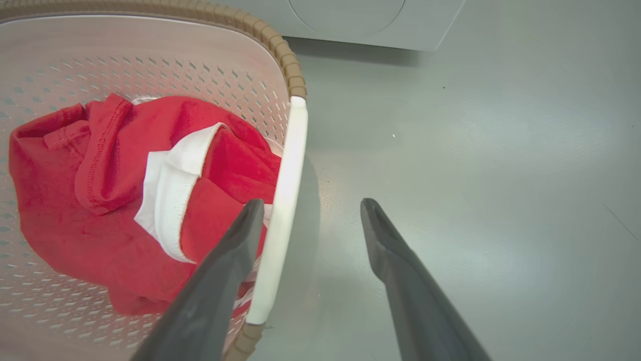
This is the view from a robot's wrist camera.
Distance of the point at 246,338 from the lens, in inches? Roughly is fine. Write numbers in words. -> four inches
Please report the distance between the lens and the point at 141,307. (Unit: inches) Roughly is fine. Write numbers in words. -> seven inches
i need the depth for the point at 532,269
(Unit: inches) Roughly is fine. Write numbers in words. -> nine inches
